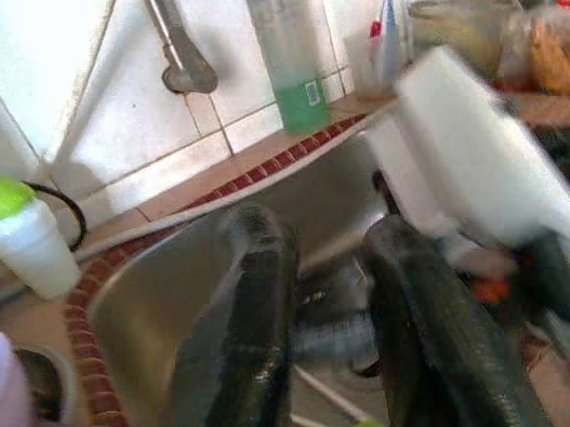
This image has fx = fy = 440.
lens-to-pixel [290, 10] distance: 48.5 cm
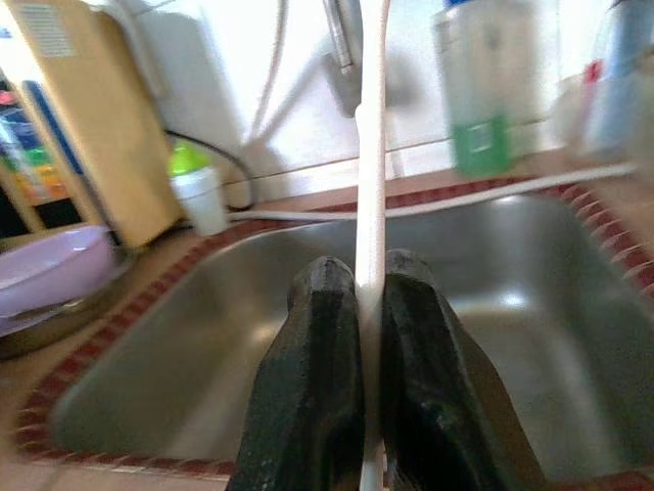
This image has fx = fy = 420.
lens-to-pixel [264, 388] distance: 6.1 cm
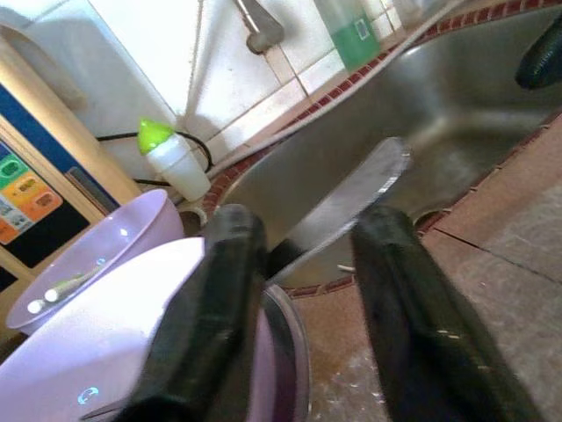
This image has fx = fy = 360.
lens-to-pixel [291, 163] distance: 49.5 cm
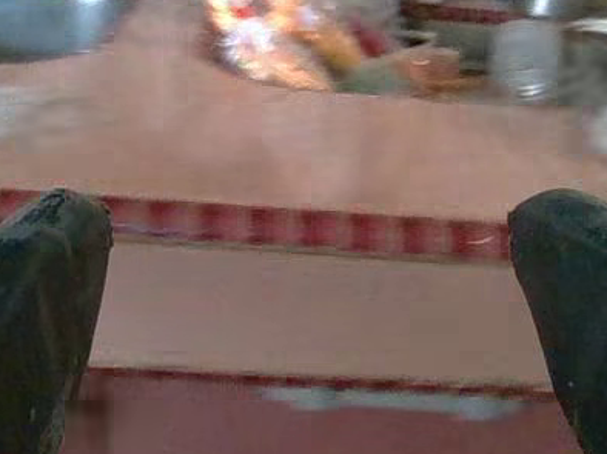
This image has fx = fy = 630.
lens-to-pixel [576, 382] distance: 8.7 cm
